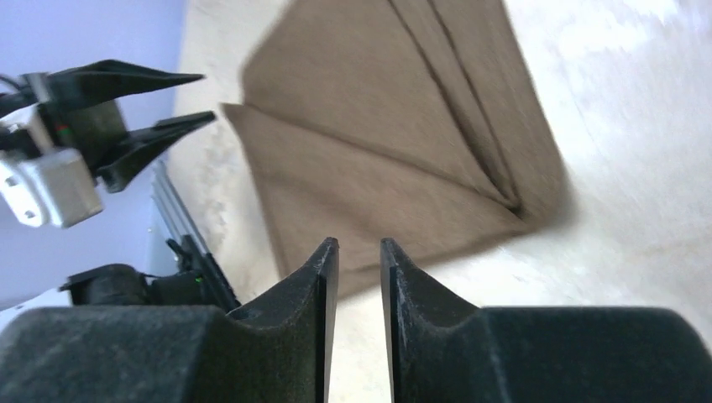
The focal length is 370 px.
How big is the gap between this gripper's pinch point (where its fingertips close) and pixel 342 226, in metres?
0.140

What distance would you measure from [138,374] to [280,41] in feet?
1.176

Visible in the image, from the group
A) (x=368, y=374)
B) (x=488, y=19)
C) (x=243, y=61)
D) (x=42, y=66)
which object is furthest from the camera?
(x=42, y=66)

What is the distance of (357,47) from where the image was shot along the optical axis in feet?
0.871

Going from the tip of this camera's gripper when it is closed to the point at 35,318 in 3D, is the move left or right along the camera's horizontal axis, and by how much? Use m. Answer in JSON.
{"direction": "left", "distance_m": 0.029}

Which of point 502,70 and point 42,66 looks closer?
point 502,70

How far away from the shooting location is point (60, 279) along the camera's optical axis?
675 millimetres

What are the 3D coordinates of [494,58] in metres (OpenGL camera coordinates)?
(0.070, 0.079, -0.193)

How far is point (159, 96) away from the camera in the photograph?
1.946ft

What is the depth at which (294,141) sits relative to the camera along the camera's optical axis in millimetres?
330

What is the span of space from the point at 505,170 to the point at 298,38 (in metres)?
0.224

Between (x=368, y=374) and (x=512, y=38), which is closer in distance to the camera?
(x=512, y=38)

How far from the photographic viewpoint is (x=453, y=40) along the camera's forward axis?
8.25 inches

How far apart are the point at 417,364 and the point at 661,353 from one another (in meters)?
0.040

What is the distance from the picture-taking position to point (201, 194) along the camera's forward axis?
0.522 meters

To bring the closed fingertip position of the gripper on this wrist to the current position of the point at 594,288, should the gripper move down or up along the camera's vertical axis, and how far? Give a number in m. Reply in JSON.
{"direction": "down", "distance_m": 0.022}

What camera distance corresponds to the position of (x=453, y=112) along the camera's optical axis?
0.212 meters

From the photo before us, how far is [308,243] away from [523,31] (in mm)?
231

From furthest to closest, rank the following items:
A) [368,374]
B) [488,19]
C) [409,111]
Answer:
[368,374] → [409,111] → [488,19]

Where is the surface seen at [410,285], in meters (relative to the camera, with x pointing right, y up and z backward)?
(0.012, -0.020, -0.093)

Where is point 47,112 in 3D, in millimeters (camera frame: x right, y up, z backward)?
(-204, 62, -233)

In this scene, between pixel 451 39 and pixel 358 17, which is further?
pixel 358 17

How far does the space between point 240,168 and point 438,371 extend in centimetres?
40.5

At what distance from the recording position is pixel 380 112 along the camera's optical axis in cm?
25.2

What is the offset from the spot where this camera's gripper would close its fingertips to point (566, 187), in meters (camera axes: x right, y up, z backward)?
(0.098, 0.025, -0.022)

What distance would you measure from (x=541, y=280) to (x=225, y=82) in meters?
0.404

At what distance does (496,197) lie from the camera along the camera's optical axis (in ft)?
0.639
